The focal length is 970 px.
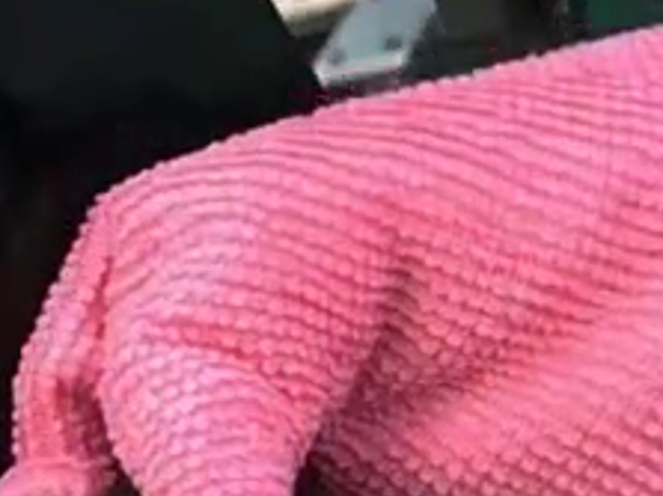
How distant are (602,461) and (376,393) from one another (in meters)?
0.024

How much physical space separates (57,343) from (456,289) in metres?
0.042

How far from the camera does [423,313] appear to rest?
0.343 ft

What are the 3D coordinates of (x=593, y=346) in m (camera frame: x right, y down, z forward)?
(0.027, 0.011, 0.108)

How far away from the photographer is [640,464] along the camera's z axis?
0.347 ft

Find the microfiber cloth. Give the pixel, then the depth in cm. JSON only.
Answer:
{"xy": [563, 325], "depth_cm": 10.9}

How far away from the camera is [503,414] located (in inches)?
4.16

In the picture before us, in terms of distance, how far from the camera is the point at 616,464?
4.15 inches

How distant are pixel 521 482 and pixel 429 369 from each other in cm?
1.5

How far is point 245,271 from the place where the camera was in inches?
3.74

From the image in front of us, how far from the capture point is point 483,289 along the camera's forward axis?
10.6 cm

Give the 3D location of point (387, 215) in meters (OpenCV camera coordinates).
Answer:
(0.005, -0.003, 0.103)

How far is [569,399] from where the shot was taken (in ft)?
0.348

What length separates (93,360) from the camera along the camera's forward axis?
95 millimetres
